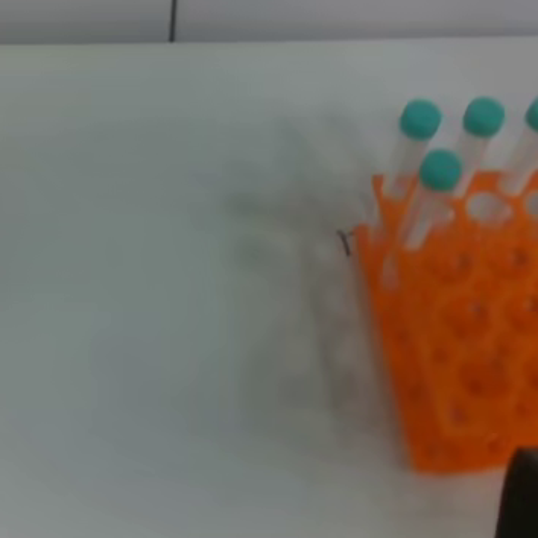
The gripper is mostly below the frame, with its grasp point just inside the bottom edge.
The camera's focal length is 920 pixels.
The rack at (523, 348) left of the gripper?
No.

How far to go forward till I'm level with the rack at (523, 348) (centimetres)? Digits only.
33.7

